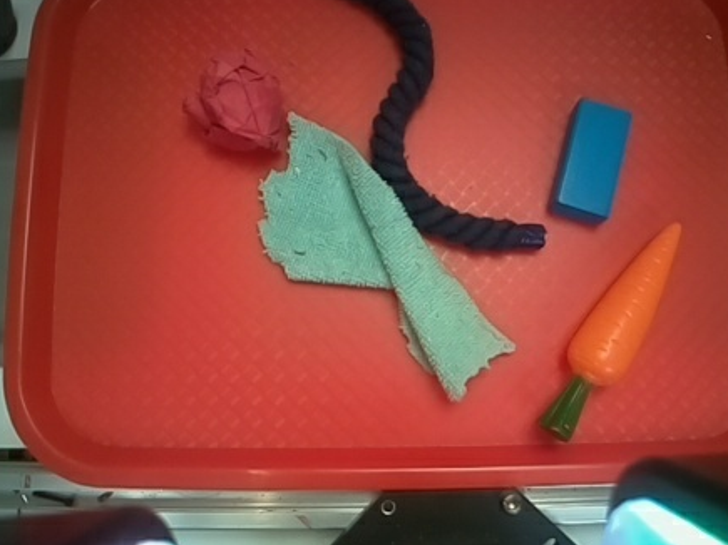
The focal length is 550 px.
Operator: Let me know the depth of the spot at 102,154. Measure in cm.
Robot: approx. 30.6 cm
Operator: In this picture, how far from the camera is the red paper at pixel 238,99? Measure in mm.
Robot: approx. 274 mm
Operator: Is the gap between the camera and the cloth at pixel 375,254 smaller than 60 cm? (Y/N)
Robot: Y
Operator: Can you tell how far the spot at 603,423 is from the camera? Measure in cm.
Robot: approx. 26.5 cm
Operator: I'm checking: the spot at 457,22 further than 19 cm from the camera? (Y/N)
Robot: Y
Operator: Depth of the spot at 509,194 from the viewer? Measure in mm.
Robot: approx. 288 mm
